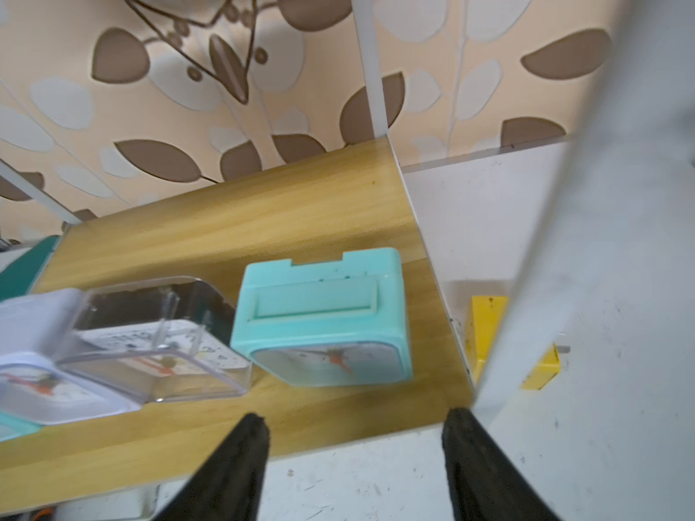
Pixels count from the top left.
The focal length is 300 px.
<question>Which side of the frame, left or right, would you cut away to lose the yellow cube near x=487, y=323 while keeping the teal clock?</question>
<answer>right</answer>
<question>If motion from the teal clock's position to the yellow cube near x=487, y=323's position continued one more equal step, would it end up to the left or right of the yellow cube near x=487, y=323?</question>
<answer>right</answer>
